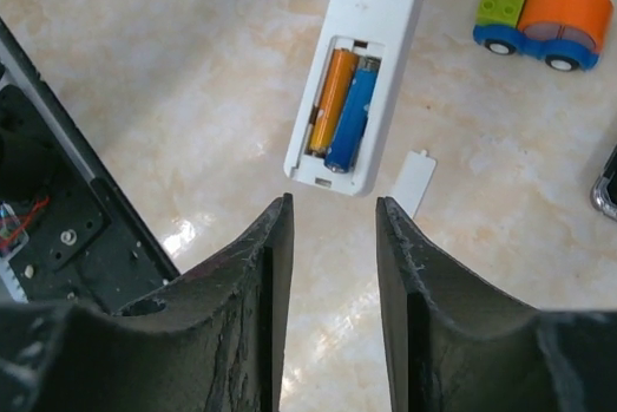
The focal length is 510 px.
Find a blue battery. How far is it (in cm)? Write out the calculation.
Location: (349, 131)
Edges: (336, 171), (373, 59)
Size in the image = √((373 − 336)² + (171 − 59)²) = 118 px
Actual size ≈ 4.8 cm
Distance = focal length × actual size ÷ size in the image = 510 × 4.8 ÷ 118 = 20.7 cm
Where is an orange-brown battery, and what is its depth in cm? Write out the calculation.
Location: (342, 58)
Edges: (314, 153), (348, 49)
Size in the image = √((348 − 314)² + (153 − 49)²) = 109 px
Actual size ≈ 4.4 cm
Distance = focal length × actual size ÷ size in the image = 510 × 4.4 ÷ 109 = 20.6 cm
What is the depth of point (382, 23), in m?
0.204
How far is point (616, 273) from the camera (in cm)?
36.1
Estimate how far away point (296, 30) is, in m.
0.468
